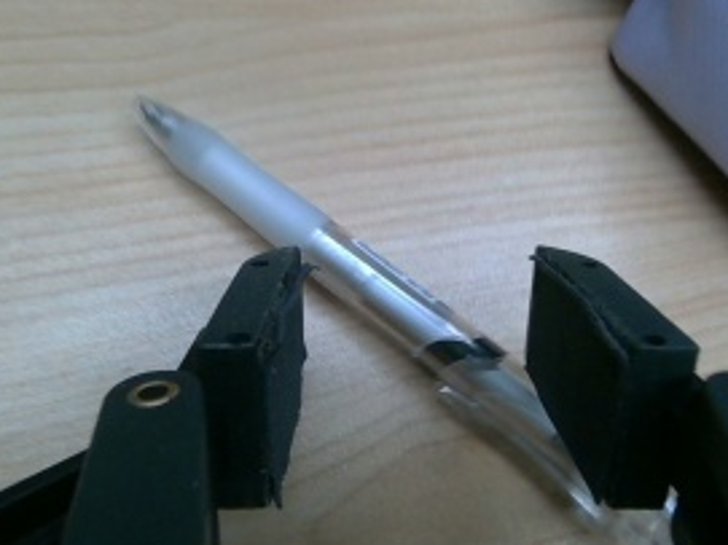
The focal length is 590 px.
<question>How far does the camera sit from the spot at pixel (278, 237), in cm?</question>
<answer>roughly 12.1 cm</answer>
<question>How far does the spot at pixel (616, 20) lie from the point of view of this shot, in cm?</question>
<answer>roughly 18.8 cm</answer>
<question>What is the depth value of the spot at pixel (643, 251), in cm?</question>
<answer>roughly 14.2 cm</answer>
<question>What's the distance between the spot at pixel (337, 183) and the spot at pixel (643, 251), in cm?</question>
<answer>roughly 7.6 cm</answer>
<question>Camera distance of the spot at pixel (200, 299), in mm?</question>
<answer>roughly 117 mm</answer>
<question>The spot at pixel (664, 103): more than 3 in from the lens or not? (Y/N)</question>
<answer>Y</answer>
